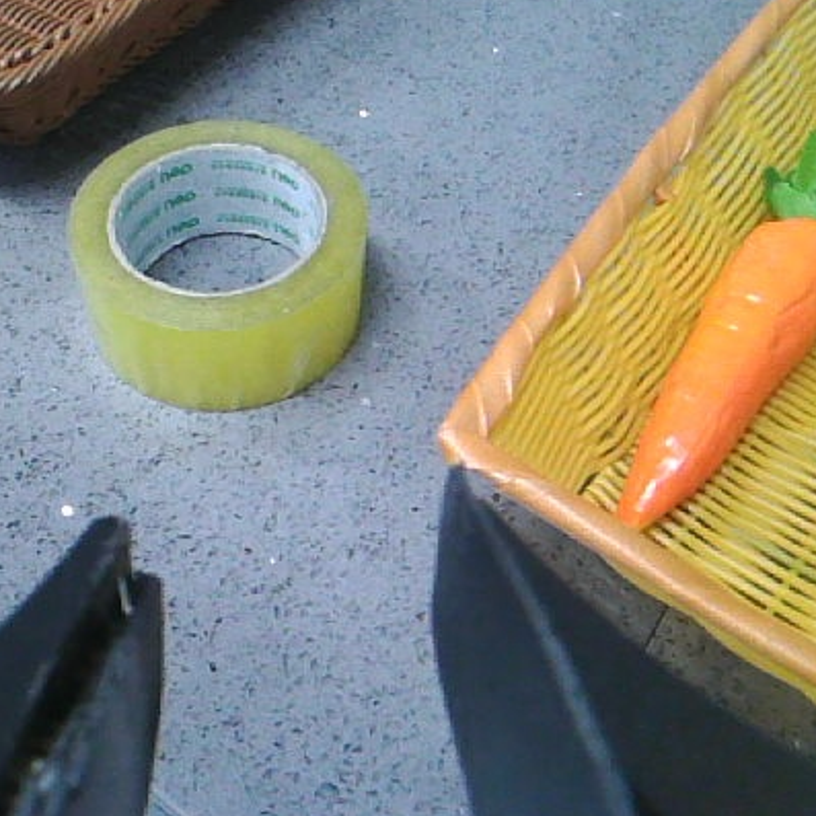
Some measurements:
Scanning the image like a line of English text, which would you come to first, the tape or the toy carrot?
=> The tape.
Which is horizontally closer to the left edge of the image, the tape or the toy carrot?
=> The tape.
